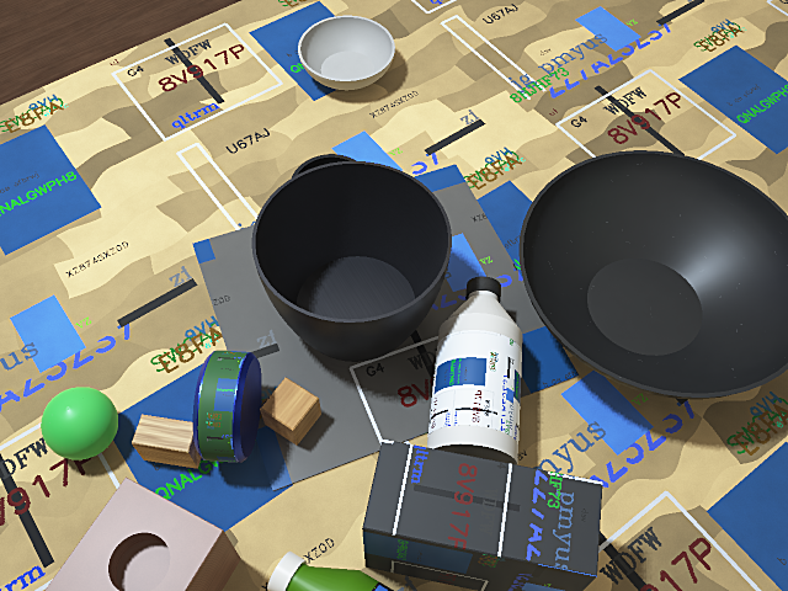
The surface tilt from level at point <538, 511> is 0°.
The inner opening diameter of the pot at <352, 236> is 152 millimeters.
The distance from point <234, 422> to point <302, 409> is 67 millimeters.
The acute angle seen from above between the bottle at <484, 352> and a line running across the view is 83°.
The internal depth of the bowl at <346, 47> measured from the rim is 30 millimeters.
